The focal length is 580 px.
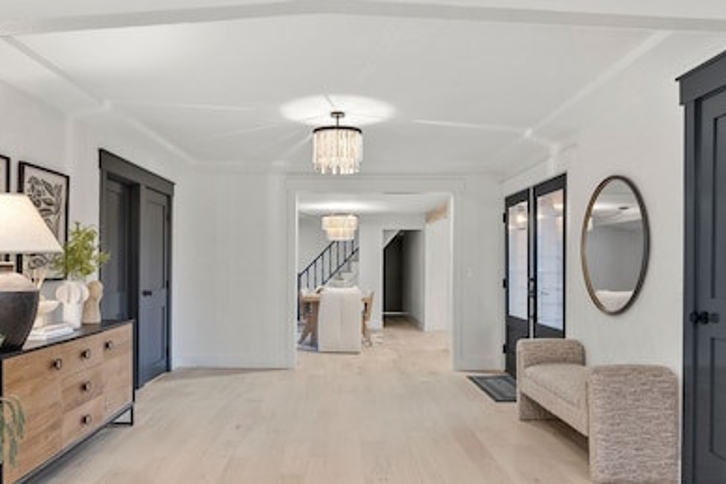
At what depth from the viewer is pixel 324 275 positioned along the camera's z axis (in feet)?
48.1

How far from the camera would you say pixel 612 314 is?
166 inches

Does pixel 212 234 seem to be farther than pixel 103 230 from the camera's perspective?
Yes

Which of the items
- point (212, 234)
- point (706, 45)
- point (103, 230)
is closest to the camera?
point (706, 45)

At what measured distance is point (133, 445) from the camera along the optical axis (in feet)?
12.4

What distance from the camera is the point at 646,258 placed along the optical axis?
379cm

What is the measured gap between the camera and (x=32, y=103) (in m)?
3.79

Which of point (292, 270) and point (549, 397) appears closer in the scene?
point (549, 397)

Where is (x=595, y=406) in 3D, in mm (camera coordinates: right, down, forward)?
(1307, 934, 3315)

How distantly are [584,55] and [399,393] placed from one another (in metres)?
3.49

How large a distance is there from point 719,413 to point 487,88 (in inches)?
91.5

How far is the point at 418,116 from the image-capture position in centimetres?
464

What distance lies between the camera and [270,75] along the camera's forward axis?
11.8 ft

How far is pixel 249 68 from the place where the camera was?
3469mm

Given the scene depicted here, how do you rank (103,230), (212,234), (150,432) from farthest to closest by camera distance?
(212,234) → (103,230) → (150,432)

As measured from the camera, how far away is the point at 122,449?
368 centimetres

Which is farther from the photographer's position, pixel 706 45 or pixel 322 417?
pixel 322 417

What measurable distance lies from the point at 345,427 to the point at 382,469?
0.99 m

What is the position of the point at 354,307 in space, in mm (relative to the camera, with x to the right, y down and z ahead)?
(-138, 972, 8518)

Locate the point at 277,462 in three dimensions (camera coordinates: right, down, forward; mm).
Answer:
(-525, 1354, 3468)

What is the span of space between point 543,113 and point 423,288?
786 cm

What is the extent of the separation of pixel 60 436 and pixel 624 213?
3800mm

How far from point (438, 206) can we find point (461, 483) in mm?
7826
